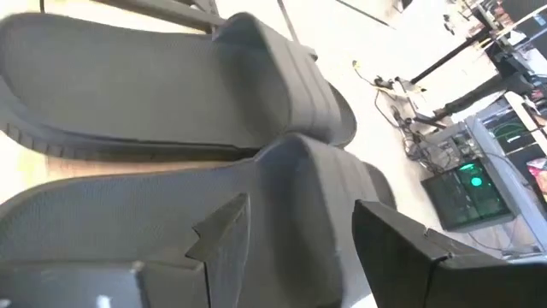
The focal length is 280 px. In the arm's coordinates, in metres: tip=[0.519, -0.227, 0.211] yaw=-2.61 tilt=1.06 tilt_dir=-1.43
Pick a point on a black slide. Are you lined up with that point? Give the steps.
Black slide: pixel (135, 115)
Spot straight below the gripper: (247, 231)
Offset right in the picture ≈ -0.066 m
Offset up in the picture ≈ 0.044 m
Picture right, in the arm's axes = (cos(yaw), sin(yaw)) = (cos(-2.61), sin(-2.61)) = (-0.862, -0.507)
Picture up, in the arm's axes = (-sin(yaw), cos(yaw)) = (0.507, -0.862)
Move = offset right × picture right + offset up × picture up = -0.066 × (-0.862, -0.507) + 0.044 × (0.507, -0.862) = (0.079, -0.004) m
New position = tip + move = (0.519, -0.227) + (0.079, -0.004) = (0.598, -0.231) m
Length of the move = √(0.079² + (-0.004)²) = 0.079 m
Lined up (within 0.02 m)? 0.079 ≥ 0.02, so no
